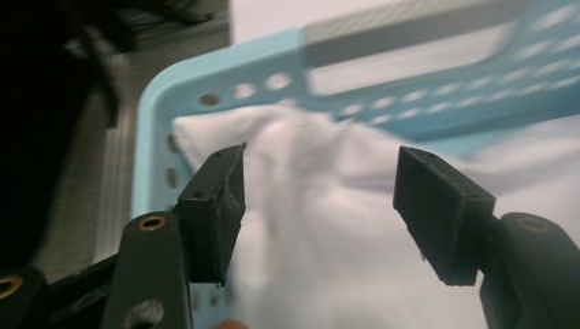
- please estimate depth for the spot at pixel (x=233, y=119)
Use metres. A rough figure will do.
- 0.14 meters
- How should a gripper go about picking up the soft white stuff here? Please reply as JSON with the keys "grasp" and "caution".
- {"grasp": "pinch a raised fold between the jaws and lift slowly", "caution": "avoid snagging it on the rim or the holes in the side"}
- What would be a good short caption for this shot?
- Gripper reaching for white fabric in a blue basket
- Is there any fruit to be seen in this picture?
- No, none in view.
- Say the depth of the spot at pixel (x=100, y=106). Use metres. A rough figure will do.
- 1.13 meters
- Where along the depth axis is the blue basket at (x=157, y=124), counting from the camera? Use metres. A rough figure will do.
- 0.12 meters
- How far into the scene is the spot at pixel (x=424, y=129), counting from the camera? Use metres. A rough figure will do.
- 0.17 meters
